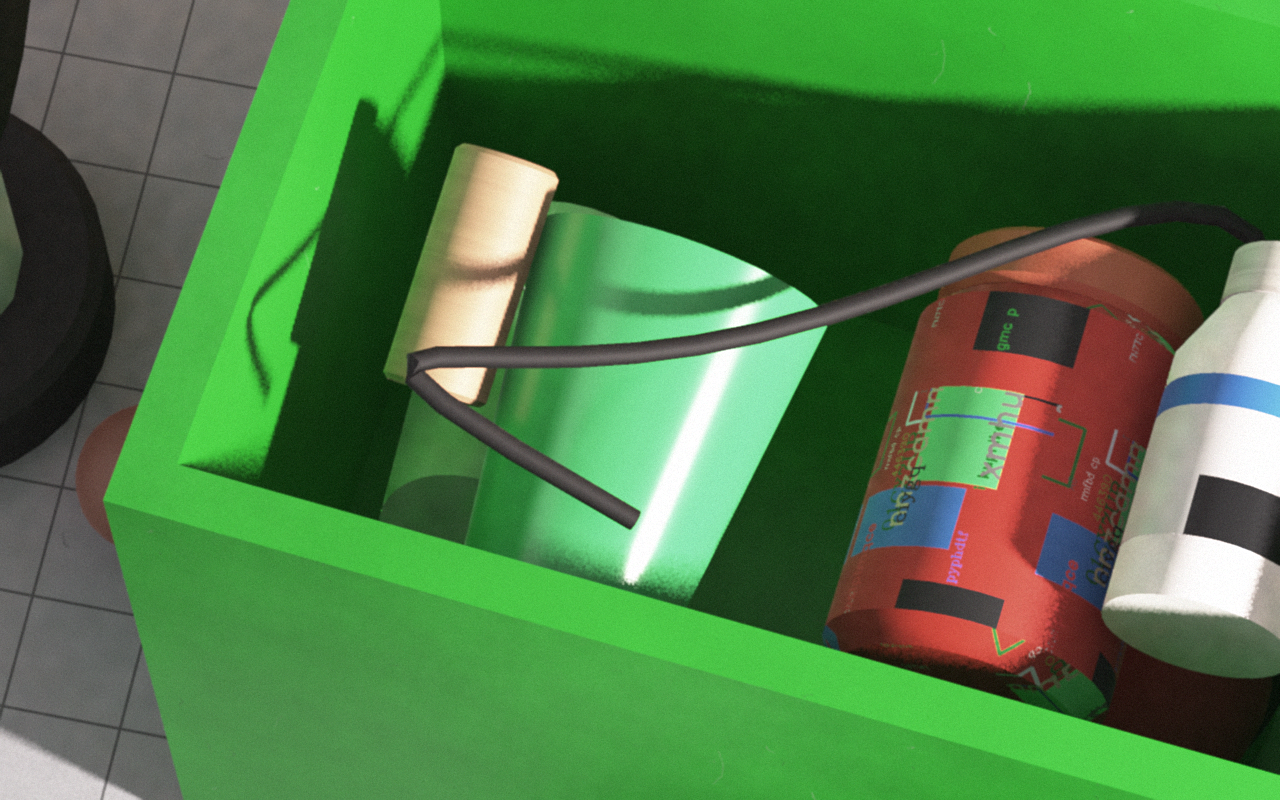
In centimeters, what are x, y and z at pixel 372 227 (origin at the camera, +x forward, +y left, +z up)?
(122.6, 6.7, 4.3)

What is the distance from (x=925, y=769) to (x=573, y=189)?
28.6cm

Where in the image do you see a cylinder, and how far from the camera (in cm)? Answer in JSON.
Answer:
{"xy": [473, 264], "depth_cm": 113.8}

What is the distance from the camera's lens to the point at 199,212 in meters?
1.343

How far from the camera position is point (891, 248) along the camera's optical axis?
1.282 m

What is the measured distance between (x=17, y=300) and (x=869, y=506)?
0.270 m

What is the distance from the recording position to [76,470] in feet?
4.219

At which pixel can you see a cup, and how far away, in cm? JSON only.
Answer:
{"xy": [636, 413], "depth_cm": 112.4}

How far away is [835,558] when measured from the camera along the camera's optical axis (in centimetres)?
129.8

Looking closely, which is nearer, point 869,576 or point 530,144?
point 869,576

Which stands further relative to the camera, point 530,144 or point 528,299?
point 530,144

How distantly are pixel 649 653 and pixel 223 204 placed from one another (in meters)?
0.143

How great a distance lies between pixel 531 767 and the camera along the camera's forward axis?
3.769ft

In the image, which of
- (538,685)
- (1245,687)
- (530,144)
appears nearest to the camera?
(538,685)

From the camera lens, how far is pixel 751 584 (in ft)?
4.250

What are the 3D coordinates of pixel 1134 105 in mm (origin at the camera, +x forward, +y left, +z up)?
(1171, -118, 70)

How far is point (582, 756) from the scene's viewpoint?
113.0 cm

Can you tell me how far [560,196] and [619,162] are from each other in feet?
0.114

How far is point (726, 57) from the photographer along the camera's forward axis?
1.212m
